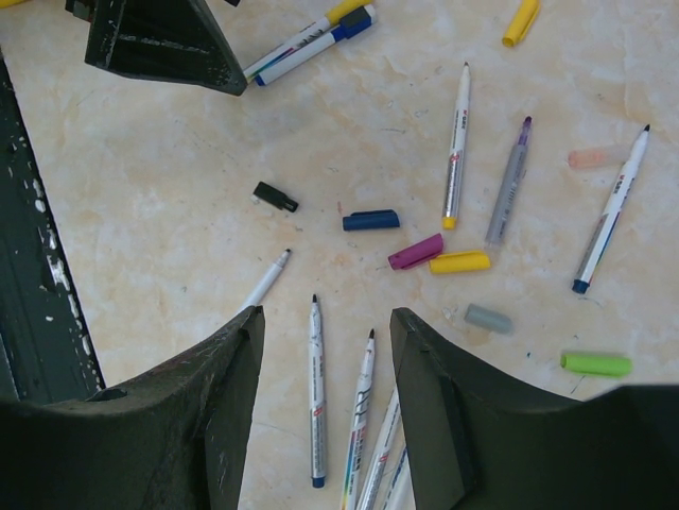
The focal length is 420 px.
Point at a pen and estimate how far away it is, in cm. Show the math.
Pixel: (630, 169)
Opposite edges: (577, 293), (649, 126)
Apparent size = √((649 - 577)² + (293 - 126)²) = 182 px
Real size ≈ 13.5 cm
Depth = focal length · real size / apparent size = 420 · 13.5 / 182 = 31.2 cm
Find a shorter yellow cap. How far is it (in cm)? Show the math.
Pixel: (465, 260)
Opposite edges: (429, 265), (489, 258)
Apparent size = √((489 - 429)² + (265 - 258)²) = 60 px
Real size ≈ 4.2 cm
Depth = focal length · real size / apparent size = 420 · 4.2 / 60 = 29.4 cm
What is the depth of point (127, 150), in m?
0.345
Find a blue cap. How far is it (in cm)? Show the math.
Pixel: (366, 220)
Opposite edges: (342, 222), (398, 218)
Apparent size = √((398 - 342)² + (222 - 218)²) = 56 px
Real size ≈ 4.1 cm
Depth = focal length · real size / apparent size = 420 · 4.1 / 56 = 30.7 cm
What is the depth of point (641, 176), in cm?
30.1
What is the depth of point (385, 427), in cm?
28.9
